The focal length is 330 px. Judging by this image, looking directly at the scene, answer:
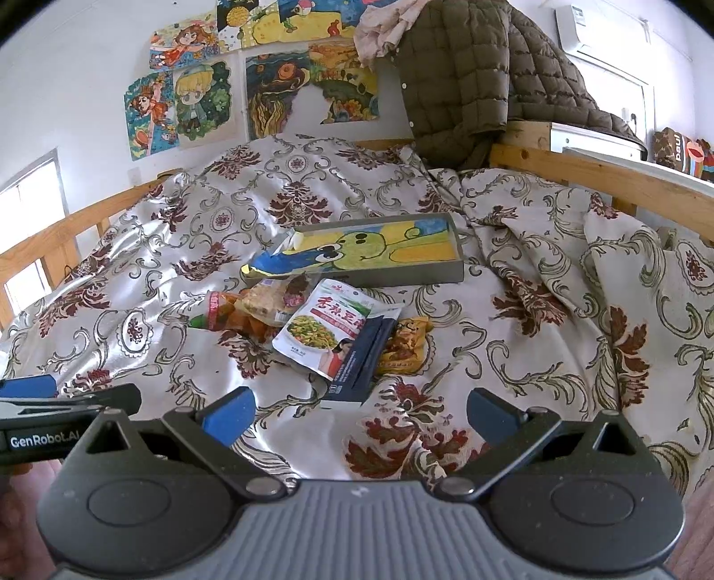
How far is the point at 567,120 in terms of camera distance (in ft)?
2.21

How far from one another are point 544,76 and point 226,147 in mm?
1199

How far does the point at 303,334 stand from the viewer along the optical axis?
0.37 metres

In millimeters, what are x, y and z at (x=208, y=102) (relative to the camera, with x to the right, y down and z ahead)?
(-627, -846, 1053)

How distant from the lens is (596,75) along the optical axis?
3.712ft

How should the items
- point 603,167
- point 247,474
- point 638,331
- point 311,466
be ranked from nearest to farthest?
point 247,474
point 311,466
point 638,331
point 603,167

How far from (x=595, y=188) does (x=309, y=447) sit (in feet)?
2.01

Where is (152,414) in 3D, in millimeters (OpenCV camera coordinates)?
(-197, 99, 255)

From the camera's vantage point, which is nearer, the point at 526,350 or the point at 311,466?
the point at 311,466

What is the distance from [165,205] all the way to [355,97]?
2.785 feet

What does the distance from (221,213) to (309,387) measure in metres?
0.61

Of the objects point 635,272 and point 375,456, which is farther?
point 635,272

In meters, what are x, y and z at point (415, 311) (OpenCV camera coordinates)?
(0.071, 0.002, 0.436)

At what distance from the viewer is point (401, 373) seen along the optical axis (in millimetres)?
341

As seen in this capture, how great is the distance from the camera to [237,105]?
108.3cm

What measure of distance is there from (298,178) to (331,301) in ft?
1.84

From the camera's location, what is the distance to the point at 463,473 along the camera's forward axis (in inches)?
2.32

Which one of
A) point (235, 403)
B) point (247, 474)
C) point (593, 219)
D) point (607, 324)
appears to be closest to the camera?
point (247, 474)

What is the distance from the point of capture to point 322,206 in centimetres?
79.5

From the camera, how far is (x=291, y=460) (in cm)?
24.3

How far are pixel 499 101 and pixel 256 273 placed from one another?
727mm

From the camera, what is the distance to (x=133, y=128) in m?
1.02

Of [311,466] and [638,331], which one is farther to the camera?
[638,331]
